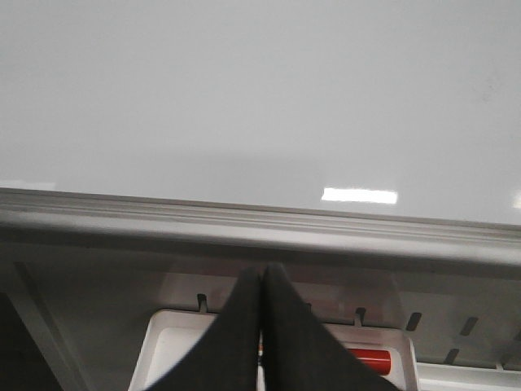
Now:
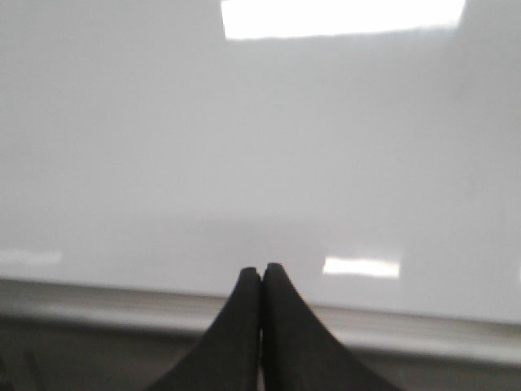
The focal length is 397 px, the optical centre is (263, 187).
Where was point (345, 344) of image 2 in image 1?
[343, 250]
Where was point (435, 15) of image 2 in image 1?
out of view
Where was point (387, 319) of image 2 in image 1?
[387, 224]
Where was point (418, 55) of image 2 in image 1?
out of view
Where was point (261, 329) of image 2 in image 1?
on the gripper
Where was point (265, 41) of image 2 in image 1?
out of view
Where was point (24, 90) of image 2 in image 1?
out of view
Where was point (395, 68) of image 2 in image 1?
out of view
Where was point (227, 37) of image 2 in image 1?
out of view
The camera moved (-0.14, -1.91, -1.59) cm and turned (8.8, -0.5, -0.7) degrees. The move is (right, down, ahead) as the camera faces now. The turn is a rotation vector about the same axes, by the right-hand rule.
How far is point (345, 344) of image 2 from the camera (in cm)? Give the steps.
Match in image 1: (343, 250)
Lens distortion: small
Without the rotation = (343, 250) rotated by (-8.8, 0.5, 0.7) degrees = (349, 316)
Parallax in y = 316 - 344 = -28 px
Pixels from centre = 316 - 187 = 129 px
Depth = (focal length * move down - pixels from centre * move ahead) / parallax = (397 * (-1.91) - 129 * (-1.59)) / (-28) = (-758.27 - (-205.11)) / (-28) = -553.16 / (-28) = 19.8 cm
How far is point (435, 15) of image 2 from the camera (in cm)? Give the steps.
Match in image 1: out of view, so can't triangulate
Depth: about 22.2 cm
